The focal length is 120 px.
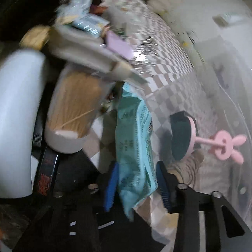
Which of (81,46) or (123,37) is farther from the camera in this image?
(123,37)

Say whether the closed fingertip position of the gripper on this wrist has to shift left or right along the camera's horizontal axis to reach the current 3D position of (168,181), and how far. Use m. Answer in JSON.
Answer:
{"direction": "right", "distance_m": 0.018}

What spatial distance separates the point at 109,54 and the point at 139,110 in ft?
0.223

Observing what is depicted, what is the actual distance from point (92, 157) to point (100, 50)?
0.388ft

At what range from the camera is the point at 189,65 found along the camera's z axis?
716mm

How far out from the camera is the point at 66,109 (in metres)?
0.098

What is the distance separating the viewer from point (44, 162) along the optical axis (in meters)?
0.099

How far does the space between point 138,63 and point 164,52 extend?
27.2cm

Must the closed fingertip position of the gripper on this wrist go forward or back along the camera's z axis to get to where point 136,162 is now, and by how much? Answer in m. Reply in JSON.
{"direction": "back", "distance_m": 0.020}

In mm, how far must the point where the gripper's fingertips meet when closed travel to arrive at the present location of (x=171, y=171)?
99

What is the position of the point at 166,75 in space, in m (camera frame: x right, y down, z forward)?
(0.130, -0.169, 0.359)

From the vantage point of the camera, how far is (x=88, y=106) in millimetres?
111

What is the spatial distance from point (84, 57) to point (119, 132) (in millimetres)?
85

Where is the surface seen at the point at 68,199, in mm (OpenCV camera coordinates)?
(-41, 49, 64)

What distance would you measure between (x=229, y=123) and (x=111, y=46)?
0.353 metres

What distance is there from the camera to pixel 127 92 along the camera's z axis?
0.479ft

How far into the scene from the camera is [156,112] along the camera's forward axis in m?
0.259

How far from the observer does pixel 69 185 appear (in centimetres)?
11.0

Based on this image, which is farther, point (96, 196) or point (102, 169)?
point (102, 169)

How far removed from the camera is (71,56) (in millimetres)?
76

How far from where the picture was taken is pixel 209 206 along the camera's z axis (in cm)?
5.2

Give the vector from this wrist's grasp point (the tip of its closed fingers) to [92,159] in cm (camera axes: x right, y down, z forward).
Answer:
(-5.6, -0.3, 1.3)

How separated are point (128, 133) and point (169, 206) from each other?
0.080 meters

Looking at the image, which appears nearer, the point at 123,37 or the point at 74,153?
the point at 74,153

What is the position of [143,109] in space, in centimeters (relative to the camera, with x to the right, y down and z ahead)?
(2.0, -2.0, 13.9)

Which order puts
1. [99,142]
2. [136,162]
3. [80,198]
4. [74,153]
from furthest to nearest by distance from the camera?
[99,142] > [74,153] > [136,162] > [80,198]

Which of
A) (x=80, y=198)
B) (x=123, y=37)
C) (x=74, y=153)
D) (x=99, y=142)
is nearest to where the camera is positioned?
(x=80, y=198)
